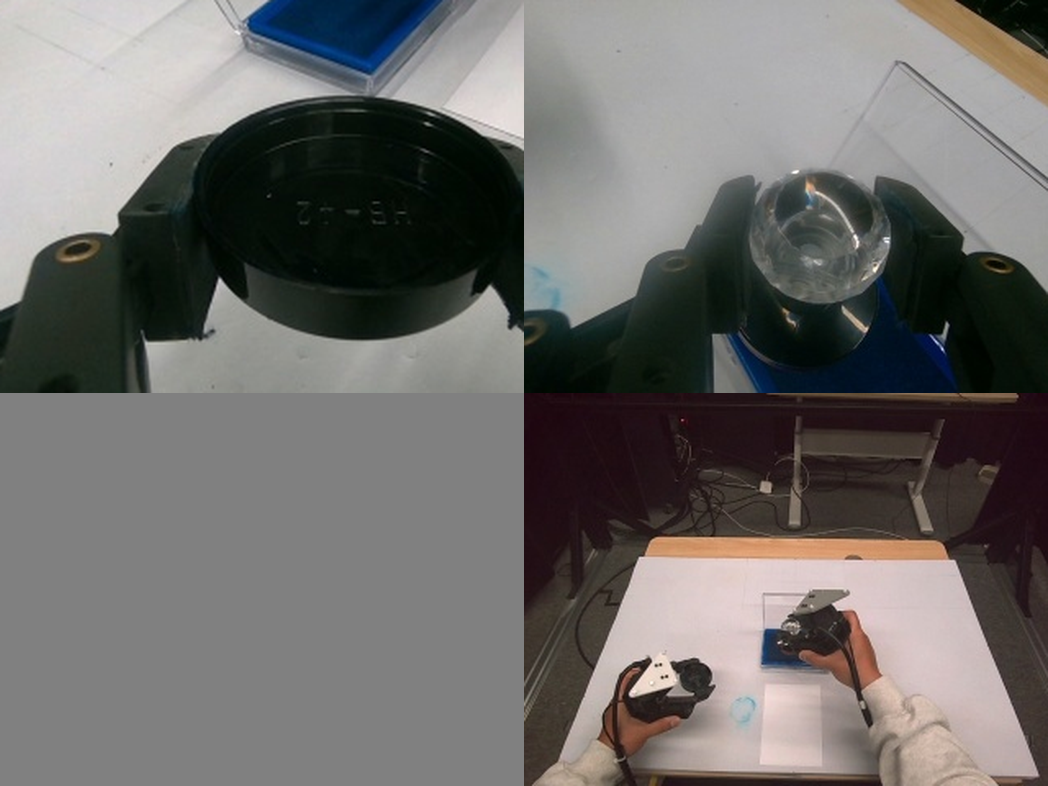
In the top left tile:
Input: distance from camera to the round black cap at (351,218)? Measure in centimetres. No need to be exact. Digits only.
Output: 9
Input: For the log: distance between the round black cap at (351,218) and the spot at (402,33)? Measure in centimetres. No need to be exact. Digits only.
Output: 17
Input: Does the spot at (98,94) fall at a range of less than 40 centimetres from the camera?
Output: Yes
